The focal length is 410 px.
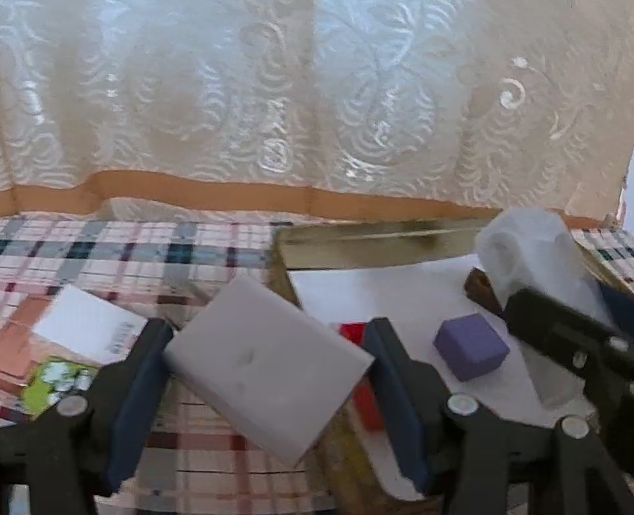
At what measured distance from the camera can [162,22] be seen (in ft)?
0.851

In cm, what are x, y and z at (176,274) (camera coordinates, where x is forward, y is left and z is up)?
(28.9, 10.5, -1.4)

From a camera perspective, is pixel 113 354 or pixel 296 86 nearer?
pixel 113 354

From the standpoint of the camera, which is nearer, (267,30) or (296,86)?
(267,30)

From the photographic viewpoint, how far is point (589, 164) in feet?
1.333

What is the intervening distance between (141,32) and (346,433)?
1.029 feet

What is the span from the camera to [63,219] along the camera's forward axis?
31.9 cm

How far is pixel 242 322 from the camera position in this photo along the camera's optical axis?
0.107 metres

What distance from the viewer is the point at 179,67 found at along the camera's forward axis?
280 mm

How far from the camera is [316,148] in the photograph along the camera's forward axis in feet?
1.140

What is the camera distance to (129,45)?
0.884 feet

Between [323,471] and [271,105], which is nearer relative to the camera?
[323,471]

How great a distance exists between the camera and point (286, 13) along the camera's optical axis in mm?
252

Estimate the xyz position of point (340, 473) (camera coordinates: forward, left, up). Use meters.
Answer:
(0.165, -0.013, -0.098)

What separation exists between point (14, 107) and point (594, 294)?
1.324ft

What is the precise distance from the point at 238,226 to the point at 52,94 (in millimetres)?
200

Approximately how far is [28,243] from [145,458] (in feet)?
0.741

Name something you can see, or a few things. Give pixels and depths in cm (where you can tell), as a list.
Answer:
- red brick [351,333]
- pink card [11,354]: 17.8 cm
- gold tin [364,239]: 30.7 cm
- purple cube [469,346]: 24.1 cm
- green tile [55,384]: 16.0 cm
- white card [87,325]: 18.9 cm
